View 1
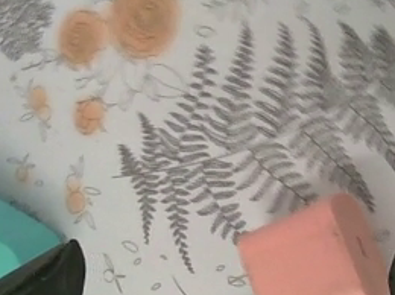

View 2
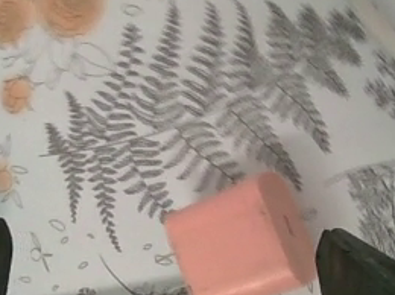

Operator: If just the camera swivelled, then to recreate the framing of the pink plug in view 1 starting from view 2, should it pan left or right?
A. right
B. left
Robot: B
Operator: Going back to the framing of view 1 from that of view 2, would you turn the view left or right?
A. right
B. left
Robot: B
